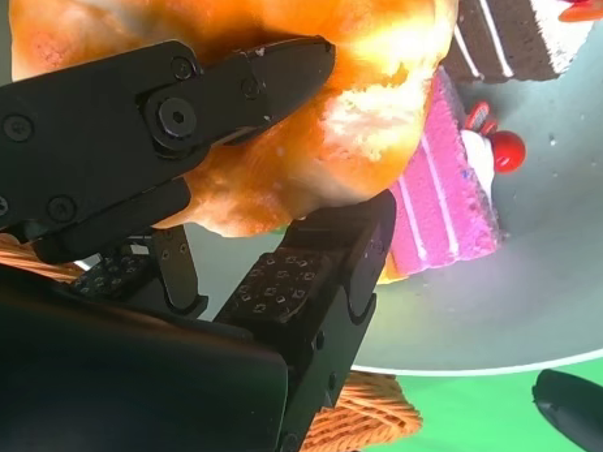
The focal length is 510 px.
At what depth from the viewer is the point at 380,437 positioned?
295 millimetres

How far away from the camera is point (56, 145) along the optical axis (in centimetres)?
6.9

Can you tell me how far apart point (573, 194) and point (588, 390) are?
0.079 metres

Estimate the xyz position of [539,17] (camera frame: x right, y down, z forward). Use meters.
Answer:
(0.062, -0.054, 0.132)

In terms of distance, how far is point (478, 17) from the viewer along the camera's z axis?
13.6 centimetres

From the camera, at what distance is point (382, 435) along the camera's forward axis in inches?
11.51

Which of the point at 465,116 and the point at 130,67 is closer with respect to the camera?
the point at 130,67

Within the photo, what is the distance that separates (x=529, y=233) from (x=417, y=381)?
27.1 centimetres

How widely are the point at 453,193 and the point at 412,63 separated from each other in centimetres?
7.5

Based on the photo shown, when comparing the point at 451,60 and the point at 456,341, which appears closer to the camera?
the point at 451,60

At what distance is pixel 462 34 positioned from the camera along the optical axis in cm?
14.3

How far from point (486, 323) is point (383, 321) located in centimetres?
3.9

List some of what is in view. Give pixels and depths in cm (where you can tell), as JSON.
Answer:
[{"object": "pink cake", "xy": [444, 188], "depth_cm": 17.4}, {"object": "bread", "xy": [263, 5]}]

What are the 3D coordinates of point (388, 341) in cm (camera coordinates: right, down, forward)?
(3.4, 4.5, 19.6)

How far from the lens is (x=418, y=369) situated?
18.5 cm

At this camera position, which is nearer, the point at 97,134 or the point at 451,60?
the point at 97,134

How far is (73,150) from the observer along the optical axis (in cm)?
7.0

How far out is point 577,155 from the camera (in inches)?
6.66
